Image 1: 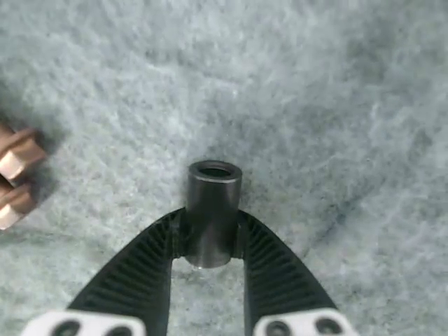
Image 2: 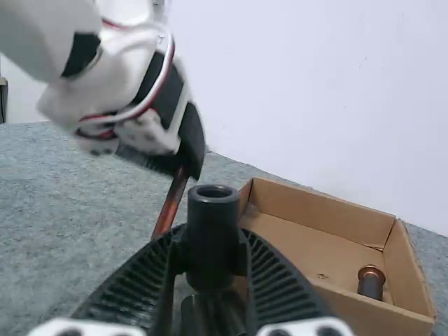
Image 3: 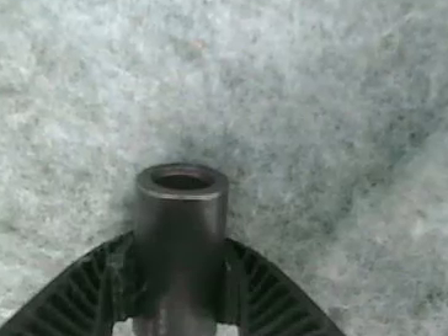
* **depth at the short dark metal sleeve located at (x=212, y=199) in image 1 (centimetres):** 10
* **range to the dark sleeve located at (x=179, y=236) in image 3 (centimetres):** 10
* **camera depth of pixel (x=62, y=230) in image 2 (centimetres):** 29
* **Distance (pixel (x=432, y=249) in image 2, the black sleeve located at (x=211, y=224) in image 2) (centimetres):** 38
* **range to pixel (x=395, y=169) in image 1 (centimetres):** 11
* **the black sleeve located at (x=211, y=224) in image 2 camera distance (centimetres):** 10
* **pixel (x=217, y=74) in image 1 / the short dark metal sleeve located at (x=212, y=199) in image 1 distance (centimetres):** 4
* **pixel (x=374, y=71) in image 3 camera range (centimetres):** 11
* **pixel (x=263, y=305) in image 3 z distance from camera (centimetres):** 10
